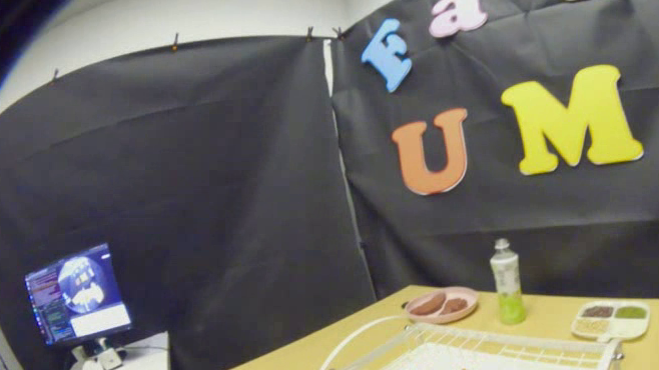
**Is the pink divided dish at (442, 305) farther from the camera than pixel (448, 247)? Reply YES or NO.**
NO.

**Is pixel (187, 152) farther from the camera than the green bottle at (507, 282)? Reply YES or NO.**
YES.

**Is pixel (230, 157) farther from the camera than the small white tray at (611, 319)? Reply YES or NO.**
YES.

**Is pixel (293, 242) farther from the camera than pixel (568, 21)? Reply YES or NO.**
YES.

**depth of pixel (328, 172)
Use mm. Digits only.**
1276

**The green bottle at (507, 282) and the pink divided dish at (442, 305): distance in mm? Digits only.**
258

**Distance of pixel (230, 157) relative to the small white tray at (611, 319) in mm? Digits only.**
1197

